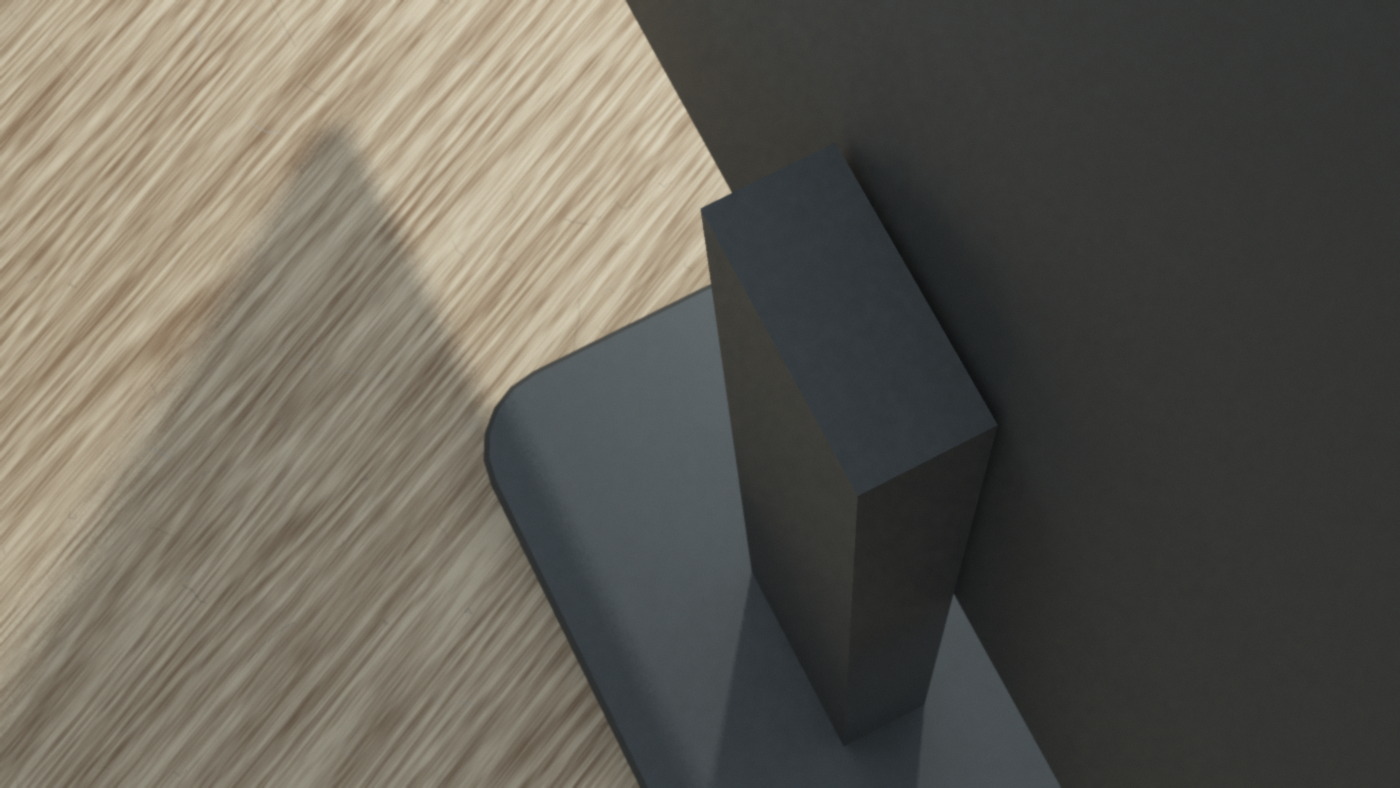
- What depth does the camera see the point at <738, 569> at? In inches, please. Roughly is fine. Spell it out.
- twenty-five inches
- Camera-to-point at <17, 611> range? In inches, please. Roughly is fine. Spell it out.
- twenty-five inches
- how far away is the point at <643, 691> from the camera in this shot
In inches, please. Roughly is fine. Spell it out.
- twenty-four inches
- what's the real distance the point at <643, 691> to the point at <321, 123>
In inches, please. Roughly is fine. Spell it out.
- eight inches
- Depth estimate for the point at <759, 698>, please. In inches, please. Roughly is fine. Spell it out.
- twenty-four inches
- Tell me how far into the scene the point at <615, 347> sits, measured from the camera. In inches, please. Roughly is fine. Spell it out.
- twenty-five inches
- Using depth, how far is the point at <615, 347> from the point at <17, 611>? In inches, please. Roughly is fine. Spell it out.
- seven inches
